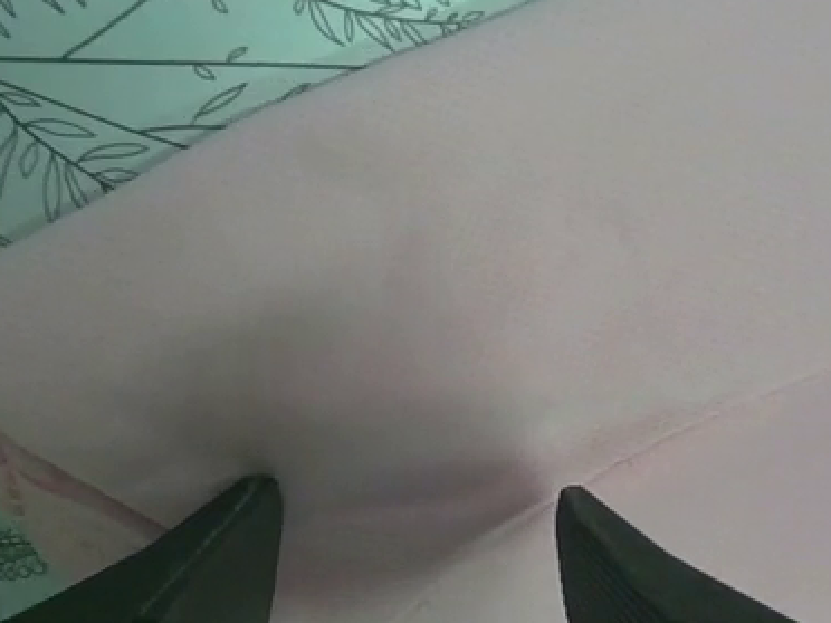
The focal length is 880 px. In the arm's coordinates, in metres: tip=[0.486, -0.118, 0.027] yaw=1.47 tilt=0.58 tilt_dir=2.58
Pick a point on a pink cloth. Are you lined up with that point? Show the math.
Pink cloth: pixel (751, 240)
Spot straight below the gripper: (399, 482)
Offset right in the picture ≈ 0.064 m
Offset up in the picture ≈ 0.041 m
Picture right, in the arm's axes = (cos(yaw), sin(yaw)) = (cos(1.47), sin(1.47)) = (0.101, 0.995)
Picture up, in the arm's axes = (-sin(yaw), cos(yaw)) = (-0.995, 0.101)
Move = offset right × picture right + offset up × picture up = 0.064 × (0.101, 0.995) + 0.041 × (-0.995, 0.101) = (-0.034, 0.068) m
New position = tip + move = (0.486, -0.118) + (-0.034, 0.068) = (0.452, -0.050) m
Length of the move = √((-0.034)² + 0.068²) = 0.076 m
Lined up (within 0.02 m)? 0.076 ≥ 0.02, so no
